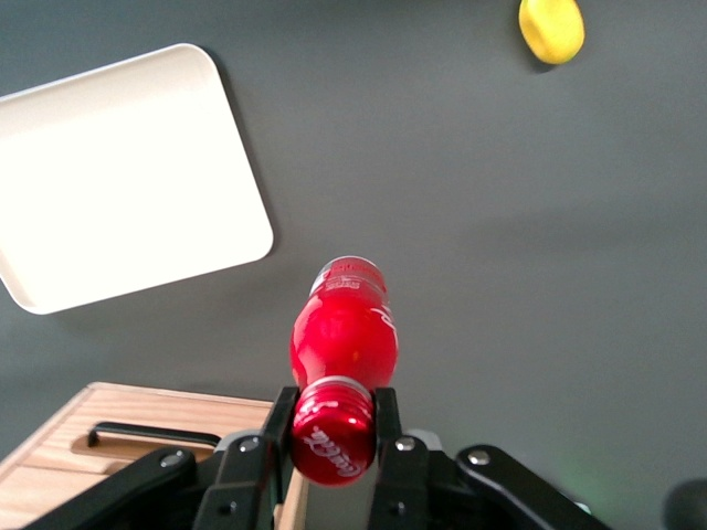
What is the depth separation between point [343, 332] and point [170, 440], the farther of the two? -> 35.4cm.
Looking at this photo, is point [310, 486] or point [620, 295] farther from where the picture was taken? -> Point [310, 486].
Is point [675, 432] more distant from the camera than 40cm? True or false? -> True.
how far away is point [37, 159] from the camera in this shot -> 51.1cm.
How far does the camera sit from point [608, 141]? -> 50.9cm.
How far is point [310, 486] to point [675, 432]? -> 57.7cm.
